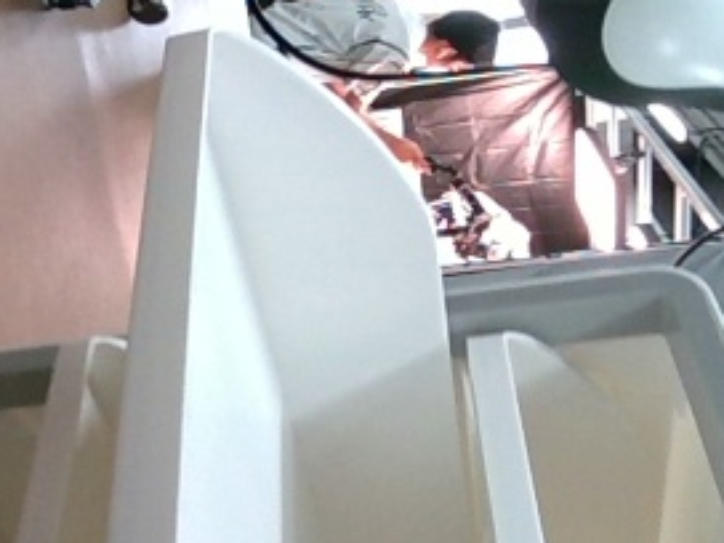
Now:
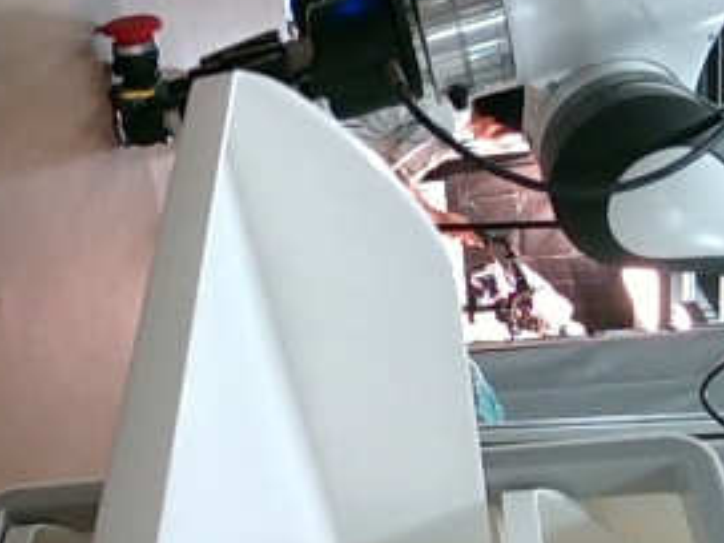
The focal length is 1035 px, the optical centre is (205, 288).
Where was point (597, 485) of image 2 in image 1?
[574, 328]
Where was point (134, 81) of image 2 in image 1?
out of view
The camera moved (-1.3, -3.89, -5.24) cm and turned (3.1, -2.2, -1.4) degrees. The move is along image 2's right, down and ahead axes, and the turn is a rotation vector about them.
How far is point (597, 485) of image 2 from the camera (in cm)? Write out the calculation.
In image 1: (574, 328)
Lens distortion: small
Corrected for the turn = (574, 328) rotated by (-3.1, 2.2, 1.4) degrees = (619, 395)
Shift in y = 395 - 485 = -90 px
Pixels from centre = 395 - 288 = 107 px
Depth = (focal length * move down - pixels from centre * move ahead) / shift = (1035 * (-3.89) - 107 * (-5.24)) / (-90) = (-4026.15 - (-560.68)) / (-90) = -3465.47 / (-90) = 38.5 cm
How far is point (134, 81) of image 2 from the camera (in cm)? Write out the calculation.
In image 1: out of view, so can't triangulate
Depth ~ 64.5 cm
